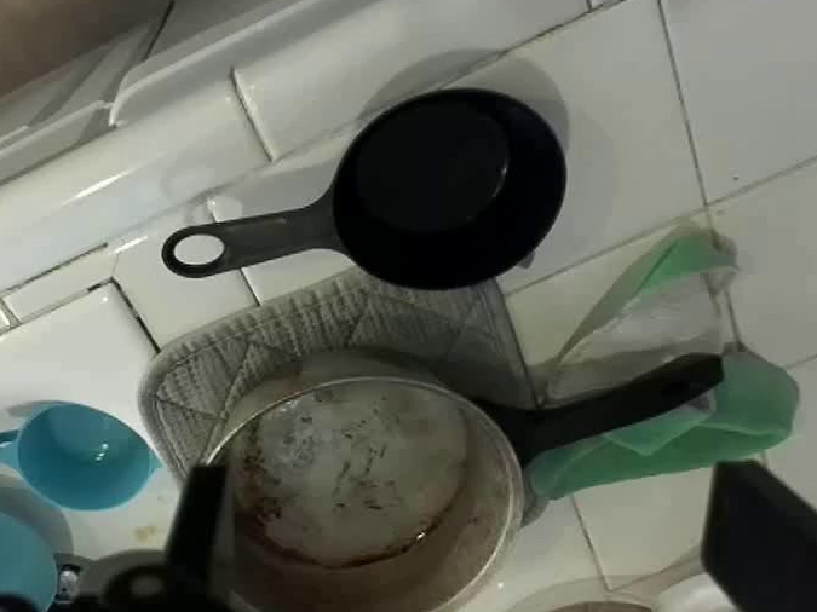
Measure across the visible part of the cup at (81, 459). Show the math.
True span ≈ 9.6 cm
Edge pixels: (25, 423), (136, 494)
Apparent span = sqrt((136 - 25)^2 + (494 - 423)^2) = 132 px
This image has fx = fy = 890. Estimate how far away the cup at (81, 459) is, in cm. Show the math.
Depth = focal length * true span / apparent span = 890 * 9.6 / 132 = 64.7 cm
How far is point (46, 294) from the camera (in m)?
0.436
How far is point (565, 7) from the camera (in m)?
0.392
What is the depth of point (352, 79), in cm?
39.9
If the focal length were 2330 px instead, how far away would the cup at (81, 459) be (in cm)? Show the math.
Depth = focal length * true span / apparent span = 2330 * 9.6 / 132 = 169.5 cm
